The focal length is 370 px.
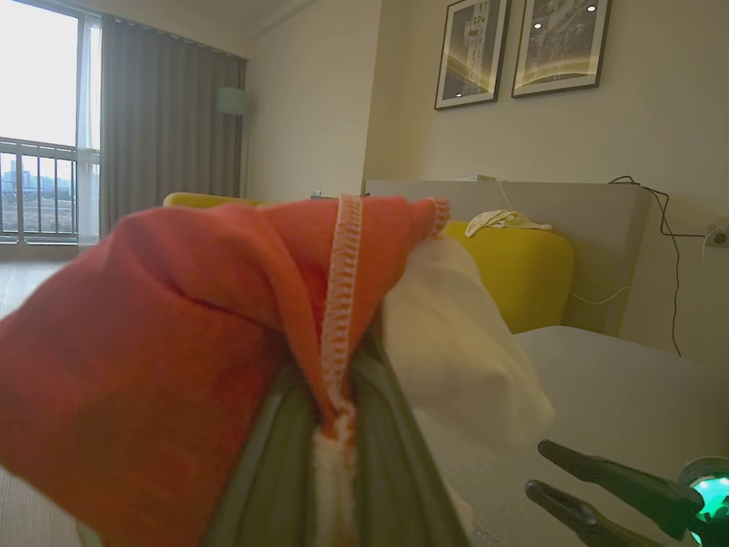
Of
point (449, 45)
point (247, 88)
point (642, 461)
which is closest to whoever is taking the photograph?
point (642, 461)

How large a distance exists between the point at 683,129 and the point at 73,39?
3.973m

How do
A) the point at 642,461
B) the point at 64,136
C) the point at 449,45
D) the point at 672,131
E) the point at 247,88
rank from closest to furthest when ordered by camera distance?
the point at 642,461
the point at 672,131
the point at 449,45
the point at 64,136
the point at 247,88

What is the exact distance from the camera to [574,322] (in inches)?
55.73

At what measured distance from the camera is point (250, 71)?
3.500 metres

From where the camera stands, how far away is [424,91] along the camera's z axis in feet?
7.655

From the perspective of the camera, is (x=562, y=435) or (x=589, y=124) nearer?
(x=562, y=435)

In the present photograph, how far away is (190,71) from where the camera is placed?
3168 mm

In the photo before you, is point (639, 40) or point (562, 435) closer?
point (562, 435)

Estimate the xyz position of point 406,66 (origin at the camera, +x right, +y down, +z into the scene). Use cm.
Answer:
(27.4, -136.9, 242.7)

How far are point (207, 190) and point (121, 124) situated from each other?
88.0cm

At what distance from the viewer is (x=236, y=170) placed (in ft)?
12.003

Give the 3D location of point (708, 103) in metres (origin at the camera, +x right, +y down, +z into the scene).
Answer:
(1.246, -0.614, 1.335)

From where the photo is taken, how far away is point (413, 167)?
7.966 feet

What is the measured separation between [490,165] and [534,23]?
2.315 ft

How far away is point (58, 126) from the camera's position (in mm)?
2744

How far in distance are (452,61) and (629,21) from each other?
35.87 inches

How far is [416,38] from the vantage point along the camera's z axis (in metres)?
2.362

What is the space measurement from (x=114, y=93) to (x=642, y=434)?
3.751 meters

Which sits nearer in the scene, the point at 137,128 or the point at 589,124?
the point at 589,124

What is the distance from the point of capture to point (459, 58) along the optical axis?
2.135 meters

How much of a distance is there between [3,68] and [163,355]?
384.9cm

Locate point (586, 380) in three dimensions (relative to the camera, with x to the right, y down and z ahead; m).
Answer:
(0.452, 0.218, 0.782)
